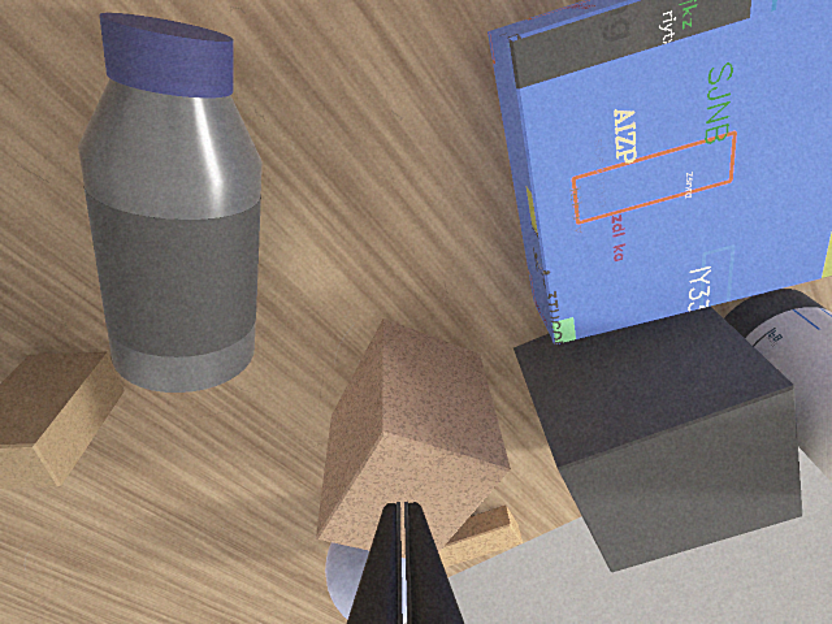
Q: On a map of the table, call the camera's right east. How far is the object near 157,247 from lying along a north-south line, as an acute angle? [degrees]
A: 17
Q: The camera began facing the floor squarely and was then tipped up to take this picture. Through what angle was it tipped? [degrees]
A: 33
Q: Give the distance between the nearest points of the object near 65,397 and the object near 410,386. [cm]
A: 9
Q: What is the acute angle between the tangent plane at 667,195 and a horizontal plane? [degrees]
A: 0
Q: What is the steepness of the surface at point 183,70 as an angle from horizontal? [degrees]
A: 30
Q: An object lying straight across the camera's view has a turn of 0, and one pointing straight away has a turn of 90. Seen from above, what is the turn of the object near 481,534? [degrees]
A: 26
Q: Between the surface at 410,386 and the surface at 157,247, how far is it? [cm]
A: 9
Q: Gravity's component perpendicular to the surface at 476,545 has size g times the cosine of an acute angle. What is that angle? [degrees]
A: 0
